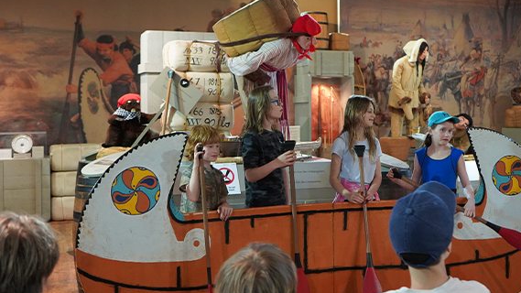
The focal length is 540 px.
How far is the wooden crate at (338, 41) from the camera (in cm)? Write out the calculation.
Edge pixels: (329, 41), (349, 41)
Physical span ≈ 31.0 cm
Span in the image = 349 - 329 = 20 px
Depth = focal length * physical span / span in the image = 540 * 31.0 / 20 = 837.0 cm
